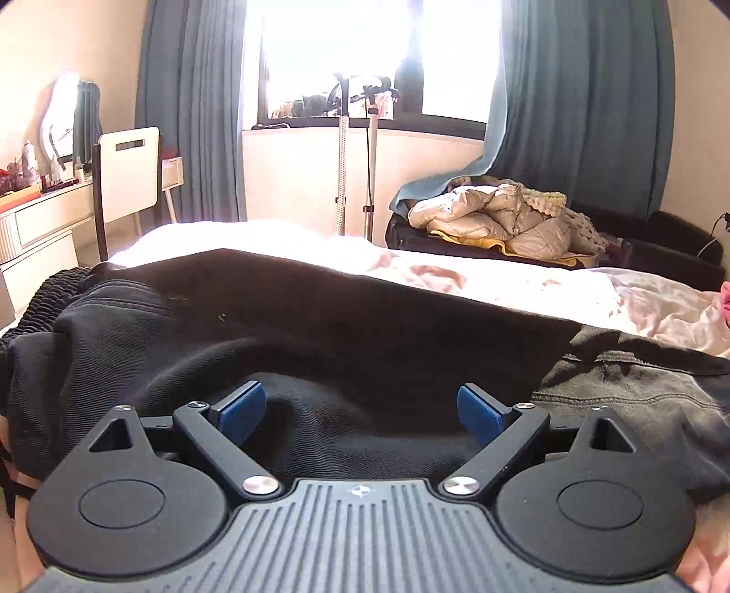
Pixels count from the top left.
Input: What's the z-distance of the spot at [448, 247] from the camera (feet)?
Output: 4
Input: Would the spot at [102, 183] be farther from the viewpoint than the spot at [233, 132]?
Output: No.
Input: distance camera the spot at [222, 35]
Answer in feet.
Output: 4
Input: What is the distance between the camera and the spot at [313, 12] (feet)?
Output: 4
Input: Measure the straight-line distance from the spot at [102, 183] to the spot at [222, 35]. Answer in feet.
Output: 3
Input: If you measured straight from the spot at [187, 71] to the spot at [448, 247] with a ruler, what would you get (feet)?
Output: 5
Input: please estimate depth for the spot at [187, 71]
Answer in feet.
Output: 4
